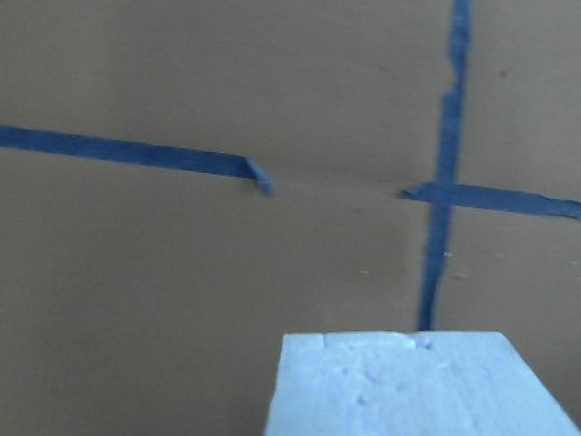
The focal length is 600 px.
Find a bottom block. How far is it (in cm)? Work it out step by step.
Location: (437, 403)
Opposite edges: (271, 405), (558, 405)
Apparent size = 558 - 271 = 287 px
Actual size ≈ 6.6 cm
Depth = focal length * actual size / apparent size = 600 * 6.6 / 287 = 13.8 cm
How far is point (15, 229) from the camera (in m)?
0.268
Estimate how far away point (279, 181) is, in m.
0.270
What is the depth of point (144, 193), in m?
0.269
